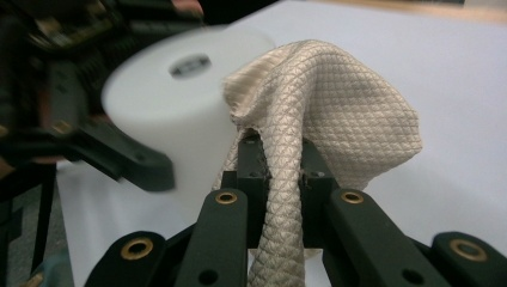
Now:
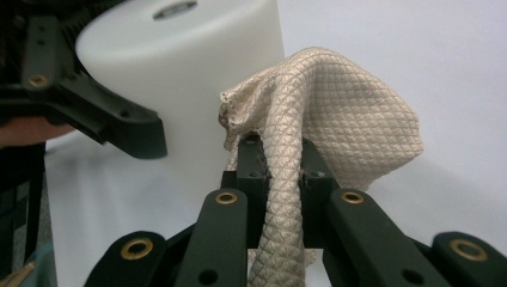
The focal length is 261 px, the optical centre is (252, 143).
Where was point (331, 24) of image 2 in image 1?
hidden
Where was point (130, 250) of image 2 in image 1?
on the gripper
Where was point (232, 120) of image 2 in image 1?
moved
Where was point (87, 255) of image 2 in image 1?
hidden
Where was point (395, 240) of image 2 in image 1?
on the gripper
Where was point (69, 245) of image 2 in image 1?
[84, 259]
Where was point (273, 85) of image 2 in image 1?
moved
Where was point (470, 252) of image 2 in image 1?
on the gripper
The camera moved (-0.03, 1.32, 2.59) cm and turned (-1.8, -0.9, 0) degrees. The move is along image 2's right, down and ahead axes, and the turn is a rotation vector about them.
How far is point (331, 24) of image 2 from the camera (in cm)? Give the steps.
Same point in image 1: hidden, so can't triangulate
Estimated depth: about 33.5 cm
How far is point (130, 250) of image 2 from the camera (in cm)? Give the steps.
Same point in image 1: it moves with the camera, so can't triangulate
Estimated depth: about 5.6 cm
